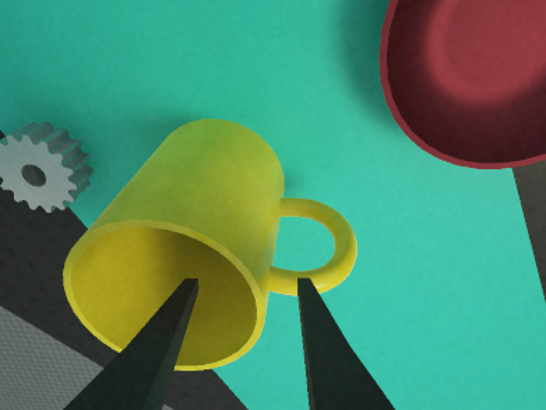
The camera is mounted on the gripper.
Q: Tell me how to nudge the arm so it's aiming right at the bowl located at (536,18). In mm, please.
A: Right 121 mm and up 96 mm
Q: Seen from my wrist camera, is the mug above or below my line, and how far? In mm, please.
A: Up 30 mm
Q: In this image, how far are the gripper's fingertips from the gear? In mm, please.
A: 137 mm
